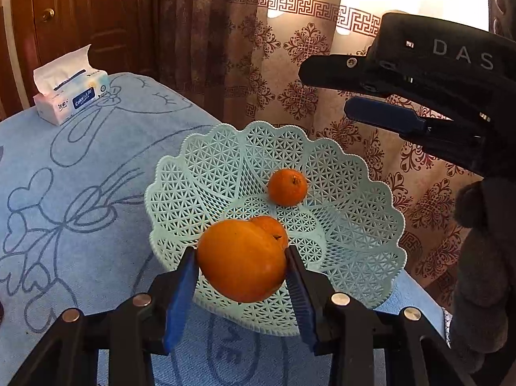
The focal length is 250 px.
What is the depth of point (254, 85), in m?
0.728
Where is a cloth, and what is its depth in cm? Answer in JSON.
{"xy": [42, 165], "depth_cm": 25.0}
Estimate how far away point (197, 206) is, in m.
0.221
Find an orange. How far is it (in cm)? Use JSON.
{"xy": [241, 260], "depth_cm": 9.6}
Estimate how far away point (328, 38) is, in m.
0.538
